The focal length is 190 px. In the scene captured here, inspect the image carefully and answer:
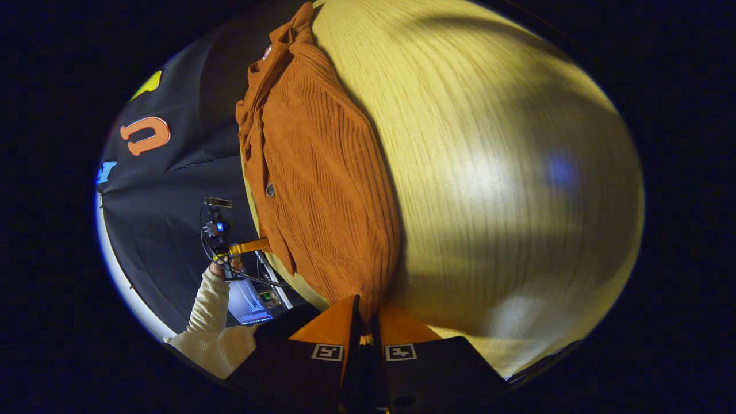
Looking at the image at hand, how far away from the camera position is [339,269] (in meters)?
0.15

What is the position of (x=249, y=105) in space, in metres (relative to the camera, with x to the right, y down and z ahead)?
(-0.216, -0.218, 0.227)

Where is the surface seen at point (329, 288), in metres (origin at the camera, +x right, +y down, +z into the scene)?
(-0.042, 0.093, 0.176)

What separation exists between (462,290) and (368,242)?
0.06 meters

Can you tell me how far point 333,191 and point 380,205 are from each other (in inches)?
1.74

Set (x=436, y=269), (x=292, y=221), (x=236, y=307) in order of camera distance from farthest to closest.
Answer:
(x=236, y=307)
(x=292, y=221)
(x=436, y=269)

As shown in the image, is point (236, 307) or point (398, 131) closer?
point (398, 131)

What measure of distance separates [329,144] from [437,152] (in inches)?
2.48

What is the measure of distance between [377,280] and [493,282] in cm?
6.4

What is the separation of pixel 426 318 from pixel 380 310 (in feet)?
0.11

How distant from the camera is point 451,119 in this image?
6.4cm

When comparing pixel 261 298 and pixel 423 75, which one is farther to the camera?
pixel 261 298

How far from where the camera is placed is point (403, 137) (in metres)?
0.08

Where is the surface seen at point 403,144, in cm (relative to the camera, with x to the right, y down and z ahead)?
(1.7, -3.8, 8.5)

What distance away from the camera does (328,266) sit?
6.24 inches

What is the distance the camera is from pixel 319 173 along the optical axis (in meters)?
0.13

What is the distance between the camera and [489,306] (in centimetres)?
7.0

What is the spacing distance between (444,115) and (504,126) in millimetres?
28

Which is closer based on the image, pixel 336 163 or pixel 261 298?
pixel 336 163

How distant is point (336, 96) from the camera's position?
0.09 metres

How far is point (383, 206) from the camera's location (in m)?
0.09

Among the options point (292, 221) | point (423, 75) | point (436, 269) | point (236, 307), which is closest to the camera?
point (423, 75)

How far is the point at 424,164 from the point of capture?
8.1 cm
